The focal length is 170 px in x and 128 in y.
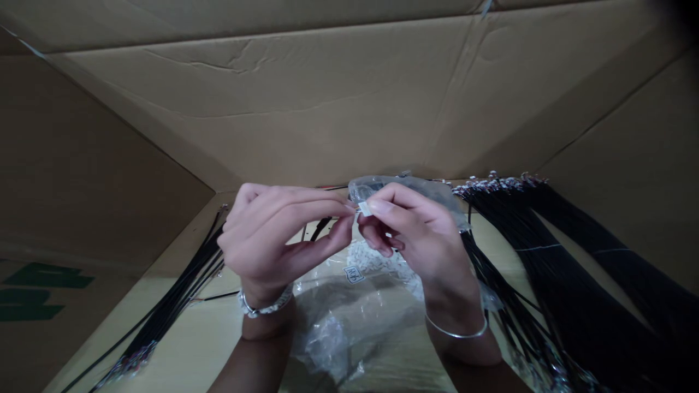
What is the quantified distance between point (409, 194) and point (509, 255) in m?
0.436

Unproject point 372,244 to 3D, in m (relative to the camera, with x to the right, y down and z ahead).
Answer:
(0.019, 0.047, 0.130)

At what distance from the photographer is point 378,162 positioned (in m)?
0.520

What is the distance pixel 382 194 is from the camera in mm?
125

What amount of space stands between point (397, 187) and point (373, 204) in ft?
0.082

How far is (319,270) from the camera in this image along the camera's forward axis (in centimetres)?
37.0

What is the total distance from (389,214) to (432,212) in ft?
0.114

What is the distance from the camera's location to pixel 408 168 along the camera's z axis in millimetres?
535

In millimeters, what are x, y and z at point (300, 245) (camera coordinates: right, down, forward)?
(-34, 45, 123)

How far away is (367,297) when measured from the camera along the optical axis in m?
0.330

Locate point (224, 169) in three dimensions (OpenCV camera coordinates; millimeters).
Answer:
(-387, -119, 535)

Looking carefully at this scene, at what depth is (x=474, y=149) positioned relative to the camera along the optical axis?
0.476m

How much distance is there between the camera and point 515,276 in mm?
349

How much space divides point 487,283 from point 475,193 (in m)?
0.291

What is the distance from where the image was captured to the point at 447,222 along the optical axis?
0.119 m

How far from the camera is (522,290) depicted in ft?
1.074
